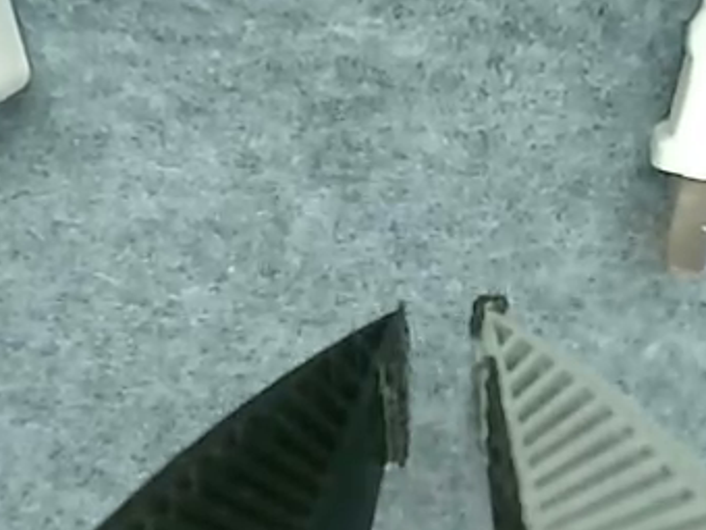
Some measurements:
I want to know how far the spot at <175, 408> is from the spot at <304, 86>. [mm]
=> Approximately 68 mm.
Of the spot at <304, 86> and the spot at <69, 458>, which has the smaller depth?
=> The spot at <304, 86>.
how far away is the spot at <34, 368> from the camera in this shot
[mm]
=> Approximately 179 mm.
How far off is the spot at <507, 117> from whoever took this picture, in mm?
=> Approximately 144 mm.
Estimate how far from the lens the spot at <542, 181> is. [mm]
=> Approximately 148 mm.
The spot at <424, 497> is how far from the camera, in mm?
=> Approximately 179 mm.
